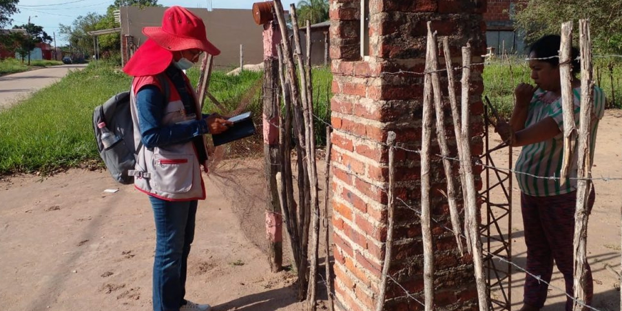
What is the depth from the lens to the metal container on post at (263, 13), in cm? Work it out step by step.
Opposite edges: (262, 1), (262, 24)
True size across the line of sight: about 15.6 cm
Size in pixels = 24 - 1 = 23 px
Focal length: about 520 px
Depth = focal length * true size / size in pixels = 520 * 15.6 / 23 = 352.7 cm
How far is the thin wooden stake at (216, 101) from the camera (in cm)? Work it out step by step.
Opposite edges: (207, 92), (227, 112)
True size across the line of sight: about 26.8 cm
Size in pixels = sqrt((227 - 207)^2 + (112 - 92)^2) = 28 px
Depth = focal length * true size / size in pixels = 520 * 26.8 / 28 = 497.7 cm
